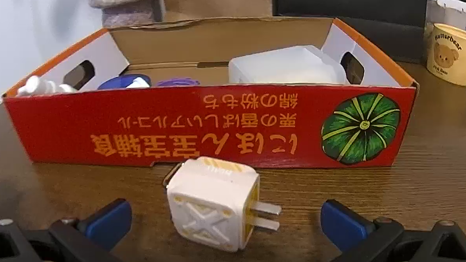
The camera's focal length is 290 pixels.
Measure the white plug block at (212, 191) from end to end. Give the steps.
True size ≈ 5.6 cm
Edges: (194, 159), (244, 246)
Apparent size = √((244 - 194)² + (246 - 159)²) = 100 px
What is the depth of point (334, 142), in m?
0.193
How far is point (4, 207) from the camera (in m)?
0.182
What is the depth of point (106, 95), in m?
0.182
